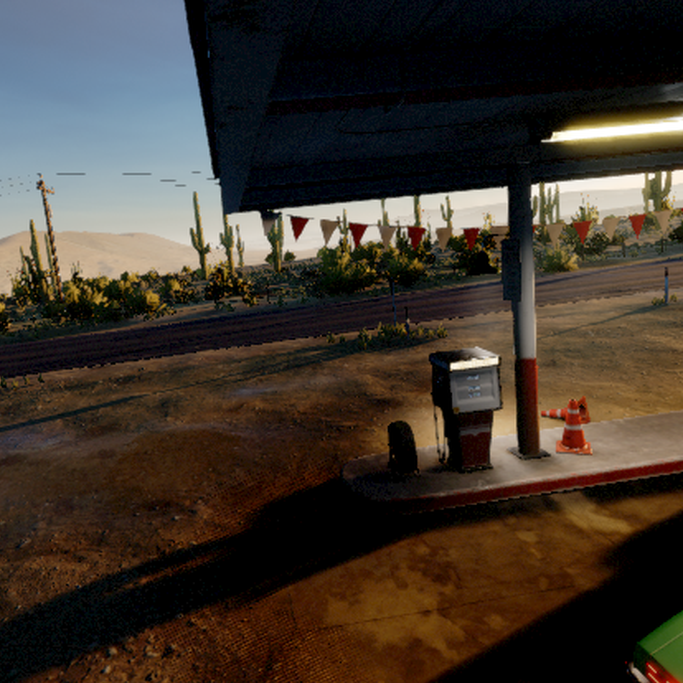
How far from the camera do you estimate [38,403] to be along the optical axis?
12.6m

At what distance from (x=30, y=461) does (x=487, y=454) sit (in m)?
7.79

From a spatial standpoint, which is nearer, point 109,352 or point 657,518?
point 657,518

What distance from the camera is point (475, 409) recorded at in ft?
22.9

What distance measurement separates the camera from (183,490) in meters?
7.57

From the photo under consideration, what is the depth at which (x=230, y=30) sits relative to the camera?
1524 millimetres

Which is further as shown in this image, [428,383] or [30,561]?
[428,383]

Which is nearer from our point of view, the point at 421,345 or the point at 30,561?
the point at 30,561

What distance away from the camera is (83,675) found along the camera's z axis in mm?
4267

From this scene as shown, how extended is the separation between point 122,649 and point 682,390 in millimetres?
10134

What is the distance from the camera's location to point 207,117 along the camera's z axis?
4677 millimetres

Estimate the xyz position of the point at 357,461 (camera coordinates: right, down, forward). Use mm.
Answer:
(189, 1725, 7783)

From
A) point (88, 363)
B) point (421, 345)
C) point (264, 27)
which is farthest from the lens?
point (88, 363)

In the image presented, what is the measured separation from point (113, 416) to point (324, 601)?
784 cm

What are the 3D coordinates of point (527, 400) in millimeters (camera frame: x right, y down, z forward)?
(2441, 772, 7429)

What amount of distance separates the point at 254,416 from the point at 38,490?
162 inches

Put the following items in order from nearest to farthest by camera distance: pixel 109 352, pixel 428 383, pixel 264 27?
pixel 264 27
pixel 428 383
pixel 109 352

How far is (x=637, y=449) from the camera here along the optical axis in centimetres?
763

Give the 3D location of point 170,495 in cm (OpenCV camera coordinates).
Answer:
(-248, 221, 743)

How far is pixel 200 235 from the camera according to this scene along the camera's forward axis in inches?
2267

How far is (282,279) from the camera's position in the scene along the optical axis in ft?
143

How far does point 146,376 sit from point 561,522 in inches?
444

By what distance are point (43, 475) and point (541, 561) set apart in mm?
7512
